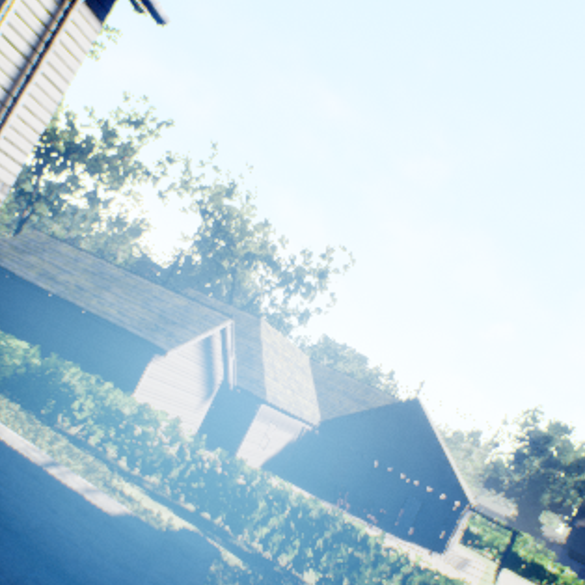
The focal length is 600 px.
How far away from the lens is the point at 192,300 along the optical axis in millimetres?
23959

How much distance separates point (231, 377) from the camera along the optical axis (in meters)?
24.9

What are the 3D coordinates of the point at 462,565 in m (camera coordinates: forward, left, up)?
(33.70, -10.02, -16.18)

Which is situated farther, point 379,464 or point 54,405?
point 379,464

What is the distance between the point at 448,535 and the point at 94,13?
108ft

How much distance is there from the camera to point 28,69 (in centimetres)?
808

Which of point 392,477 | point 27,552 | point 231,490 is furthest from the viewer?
point 392,477

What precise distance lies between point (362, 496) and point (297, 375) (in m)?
8.70

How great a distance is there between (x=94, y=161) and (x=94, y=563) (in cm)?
3184

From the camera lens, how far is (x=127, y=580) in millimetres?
5583

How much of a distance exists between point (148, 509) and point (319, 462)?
88.9 ft

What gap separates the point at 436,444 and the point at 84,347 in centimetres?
2231

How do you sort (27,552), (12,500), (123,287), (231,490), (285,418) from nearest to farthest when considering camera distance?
(27,552) → (12,500) → (231,490) → (123,287) → (285,418)

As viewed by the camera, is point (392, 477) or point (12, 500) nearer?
point (12, 500)

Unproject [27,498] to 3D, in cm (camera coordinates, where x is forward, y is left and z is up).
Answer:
(628, 289, -226)

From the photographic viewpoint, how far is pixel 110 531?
5822 millimetres

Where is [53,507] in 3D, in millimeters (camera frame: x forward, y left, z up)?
(6133, 2547, -2307)

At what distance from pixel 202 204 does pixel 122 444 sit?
44.1 metres

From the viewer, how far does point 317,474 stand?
37301mm

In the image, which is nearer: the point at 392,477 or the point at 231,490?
the point at 231,490

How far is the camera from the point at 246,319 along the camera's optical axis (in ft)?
120

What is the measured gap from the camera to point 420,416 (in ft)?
120

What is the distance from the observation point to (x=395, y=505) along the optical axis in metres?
35.1
